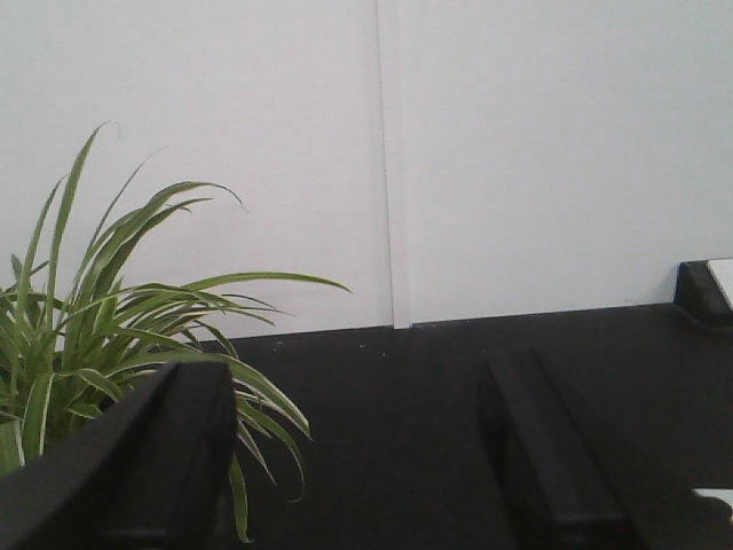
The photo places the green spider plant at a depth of 17.9 inches.
